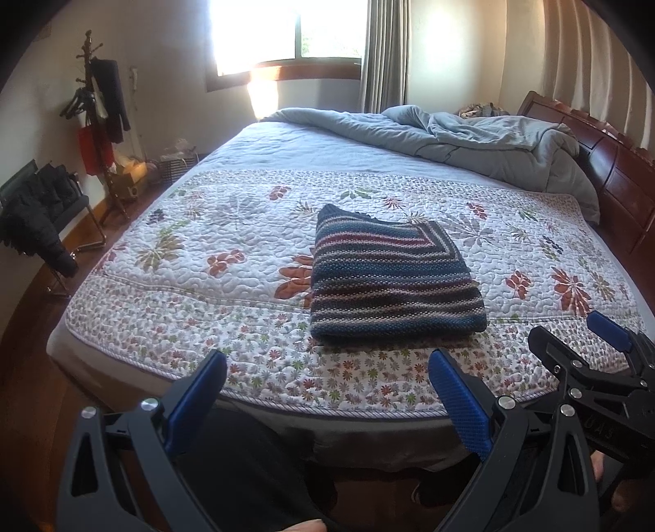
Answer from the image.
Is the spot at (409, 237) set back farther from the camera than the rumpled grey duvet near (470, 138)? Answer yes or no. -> no
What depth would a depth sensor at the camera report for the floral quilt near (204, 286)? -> Around 42.5 cm.
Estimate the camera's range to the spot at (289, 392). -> About 29.7 cm.
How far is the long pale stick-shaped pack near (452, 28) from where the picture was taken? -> I can't see the long pale stick-shaped pack here.
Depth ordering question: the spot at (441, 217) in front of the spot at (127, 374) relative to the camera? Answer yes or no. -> no
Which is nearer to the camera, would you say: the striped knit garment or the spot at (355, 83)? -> Should be the striped knit garment.
